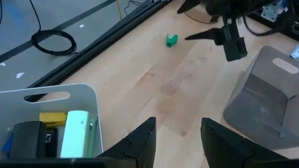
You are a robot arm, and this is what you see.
The along-axis distance from the fingertips to the corner bin near (58,91) works out to 0.123 m.
The arm's lateral step to align the jaws with the corner bin near (58,91) is 0.157 m left.
